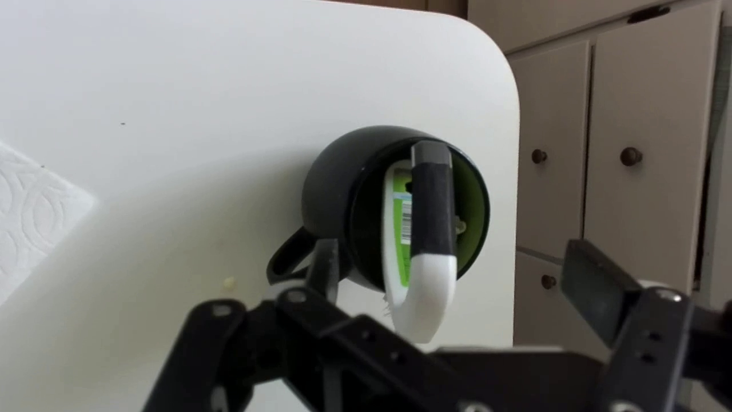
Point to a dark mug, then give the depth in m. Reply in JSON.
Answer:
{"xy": [334, 189], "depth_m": 0.234}

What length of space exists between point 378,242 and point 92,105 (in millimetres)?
196

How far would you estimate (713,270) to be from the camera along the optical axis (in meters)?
0.57

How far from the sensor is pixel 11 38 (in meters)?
0.24

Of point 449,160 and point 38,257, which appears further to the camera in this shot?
point 38,257

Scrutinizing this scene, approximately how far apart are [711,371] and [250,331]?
12.4 centimetres

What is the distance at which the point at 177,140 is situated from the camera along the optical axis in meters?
0.28

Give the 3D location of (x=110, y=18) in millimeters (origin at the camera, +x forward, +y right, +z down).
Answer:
(256, -157, -115)

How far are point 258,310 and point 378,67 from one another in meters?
0.25

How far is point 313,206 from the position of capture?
0.836 feet

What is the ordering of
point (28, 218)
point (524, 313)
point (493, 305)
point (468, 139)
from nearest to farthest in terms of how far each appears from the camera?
point (28, 218) < point (468, 139) < point (493, 305) < point (524, 313)

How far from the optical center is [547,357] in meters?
0.09

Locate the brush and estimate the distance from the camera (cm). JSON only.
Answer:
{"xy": [430, 286], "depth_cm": 17.8}

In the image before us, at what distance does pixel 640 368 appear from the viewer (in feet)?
0.26

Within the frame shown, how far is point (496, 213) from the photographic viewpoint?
37.5cm

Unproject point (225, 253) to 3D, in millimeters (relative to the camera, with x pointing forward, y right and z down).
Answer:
(298, -102, 32)

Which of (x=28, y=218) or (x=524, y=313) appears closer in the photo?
(x=28, y=218)

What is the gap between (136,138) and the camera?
269 millimetres

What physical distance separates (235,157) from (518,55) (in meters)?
0.81
